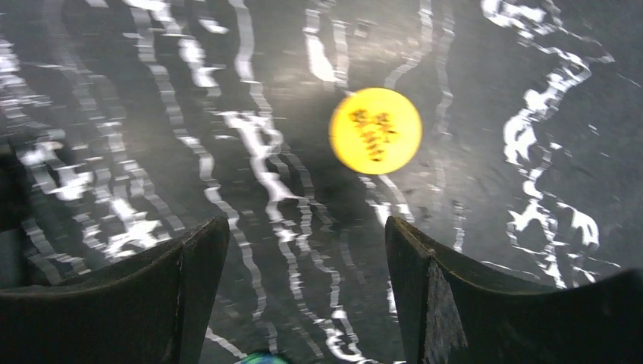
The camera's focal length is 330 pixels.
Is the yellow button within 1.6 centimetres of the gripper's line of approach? no
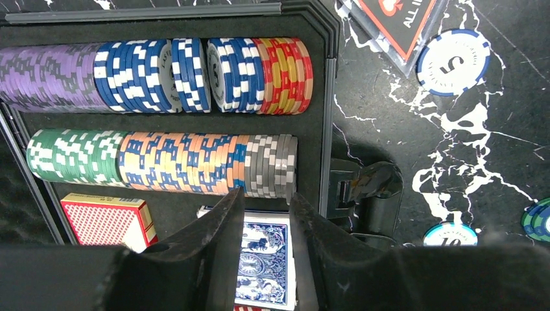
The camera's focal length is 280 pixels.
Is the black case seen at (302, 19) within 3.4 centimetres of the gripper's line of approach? no
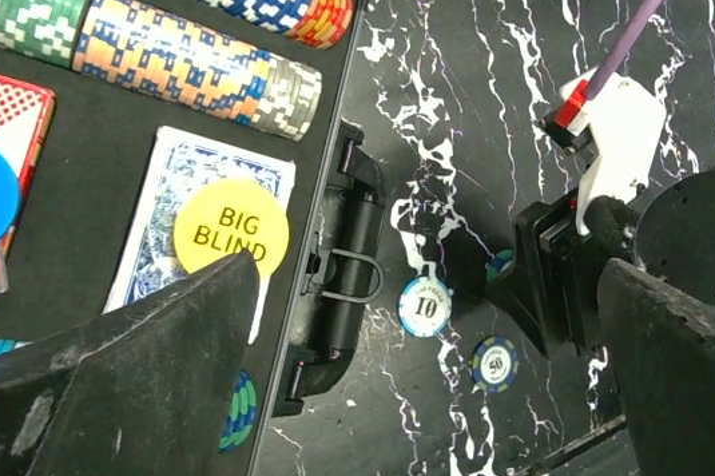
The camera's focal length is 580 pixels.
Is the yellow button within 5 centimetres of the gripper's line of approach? no
